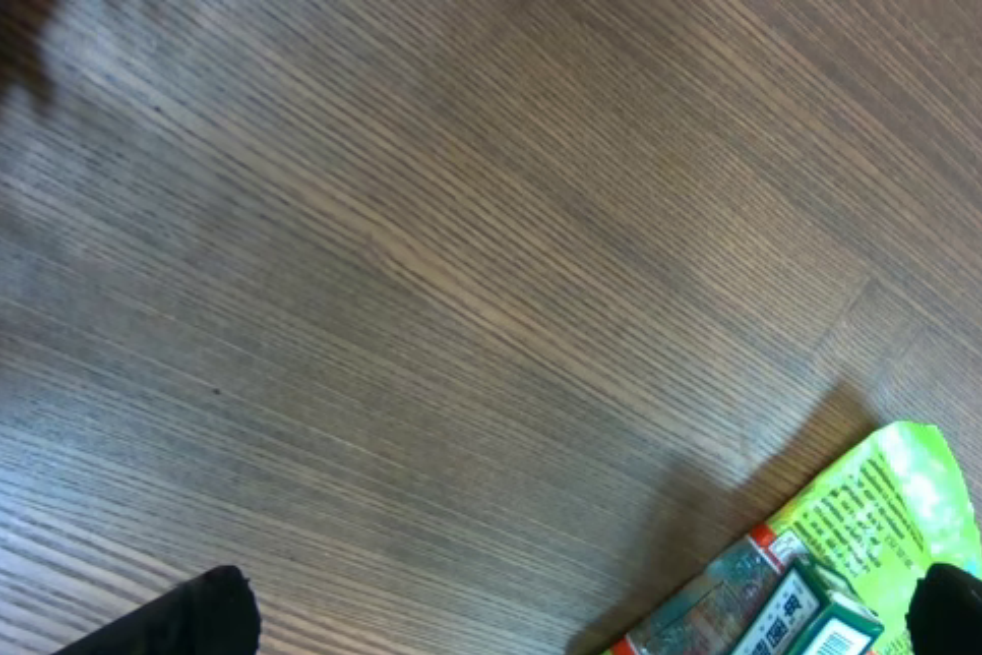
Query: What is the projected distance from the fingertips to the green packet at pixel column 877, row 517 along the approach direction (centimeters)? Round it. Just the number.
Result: 15
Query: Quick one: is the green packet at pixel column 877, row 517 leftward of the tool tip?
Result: no
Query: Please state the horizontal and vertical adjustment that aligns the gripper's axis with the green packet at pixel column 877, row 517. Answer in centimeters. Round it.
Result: 12 to the right / 10 down
